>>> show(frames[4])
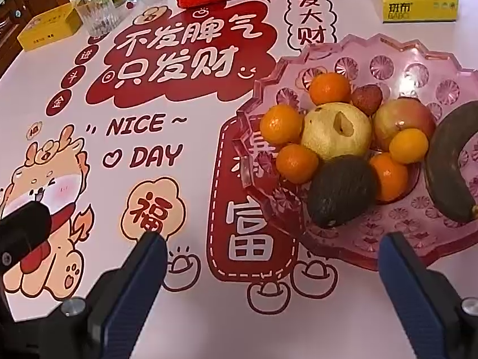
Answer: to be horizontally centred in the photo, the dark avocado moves left.
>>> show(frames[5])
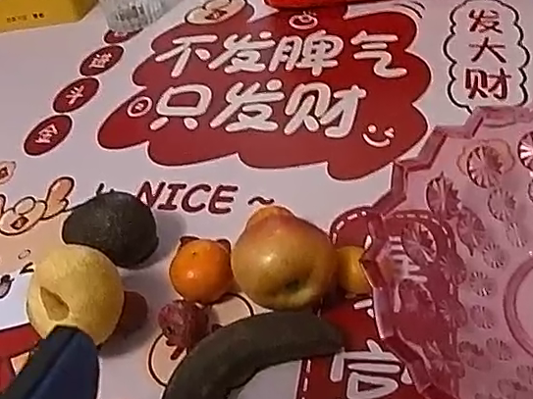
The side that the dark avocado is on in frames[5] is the left.
